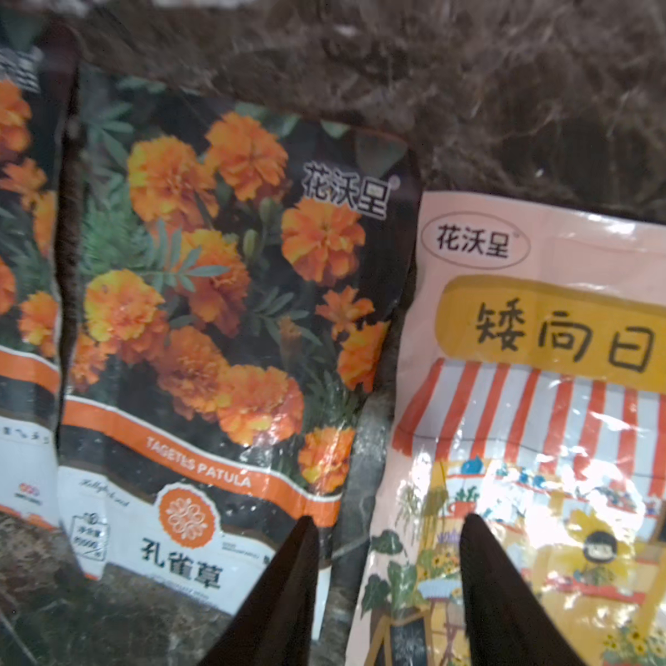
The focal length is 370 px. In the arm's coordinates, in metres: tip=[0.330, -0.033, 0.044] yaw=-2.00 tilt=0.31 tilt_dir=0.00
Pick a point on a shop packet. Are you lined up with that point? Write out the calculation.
Shop packet: pixel (611, 350)
Where the gripper would land: (396, 478)
Offset right in the picture: about 0.060 m
Offset up in the picture: about 0.041 m
Picture right, in the arm's axes = (cos(yaw), sin(yaw)) = (cos(-2.00), sin(-2.00)) = (-0.416, -0.909)
Picture up, in the arm's axes = (-sin(yaw), cos(yaw)) = (0.909, -0.416)
Move = offset right * picture right + offset up * picture up = 0.060 * (-0.416, -0.909) + 0.041 * (0.909, -0.416) = (0.012, -0.072) m
Goal = tip + move = (0.330, -0.033) + (0.012, -0.072) = (0.342, -0.105) m
Length of the move = sqrt(0.012^2 + (-0.072)^2) = 0.073 m
Lined up (within 0.02 m)? 0.073 >= 0.02, so no
